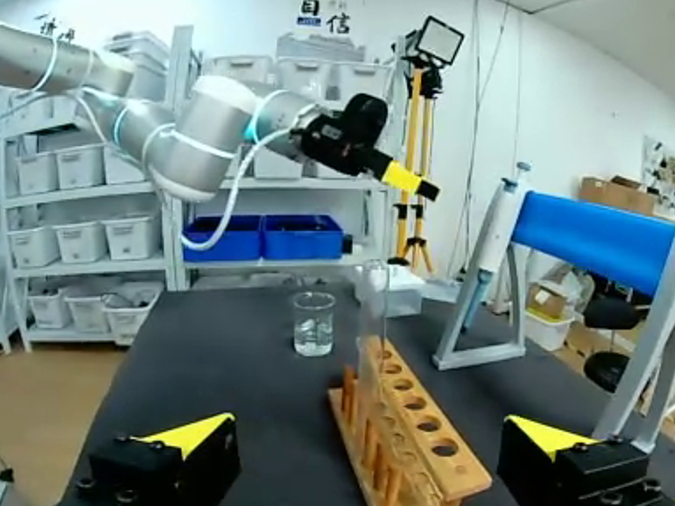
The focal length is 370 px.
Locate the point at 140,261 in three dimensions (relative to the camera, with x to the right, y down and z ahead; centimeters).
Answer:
(-107.6, 2.4, 182.3)

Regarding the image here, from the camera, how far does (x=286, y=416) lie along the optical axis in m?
0.404

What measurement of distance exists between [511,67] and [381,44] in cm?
114.0

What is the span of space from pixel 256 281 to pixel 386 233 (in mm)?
857

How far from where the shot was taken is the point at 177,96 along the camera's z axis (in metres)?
1.664

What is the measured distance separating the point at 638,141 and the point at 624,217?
4300mm

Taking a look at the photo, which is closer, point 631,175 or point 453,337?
point 453,337

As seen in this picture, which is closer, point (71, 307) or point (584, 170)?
point (71, 307)

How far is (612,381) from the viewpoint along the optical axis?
109.4 cm

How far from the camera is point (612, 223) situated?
28.7 centimetres

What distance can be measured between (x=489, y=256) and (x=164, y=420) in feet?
1.447

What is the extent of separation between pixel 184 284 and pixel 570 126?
3.356m

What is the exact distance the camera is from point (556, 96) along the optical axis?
269.7cm

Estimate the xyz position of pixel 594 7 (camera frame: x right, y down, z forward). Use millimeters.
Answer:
(1965, -2071, 1958)

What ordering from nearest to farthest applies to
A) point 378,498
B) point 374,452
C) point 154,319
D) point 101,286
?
point 378,498 < point 374,452 < point 154,319 < point 101,286

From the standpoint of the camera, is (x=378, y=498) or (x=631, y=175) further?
(x=631, y=175)

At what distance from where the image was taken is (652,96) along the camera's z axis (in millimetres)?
2941

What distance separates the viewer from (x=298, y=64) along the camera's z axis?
1777mm

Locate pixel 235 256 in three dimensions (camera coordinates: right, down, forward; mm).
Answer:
(-526, 11, 1867)

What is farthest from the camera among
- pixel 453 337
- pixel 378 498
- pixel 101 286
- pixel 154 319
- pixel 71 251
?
pixel 101 286

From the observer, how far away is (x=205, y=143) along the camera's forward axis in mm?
456

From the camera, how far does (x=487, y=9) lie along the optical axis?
2.395m

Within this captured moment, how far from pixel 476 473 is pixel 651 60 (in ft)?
14.337
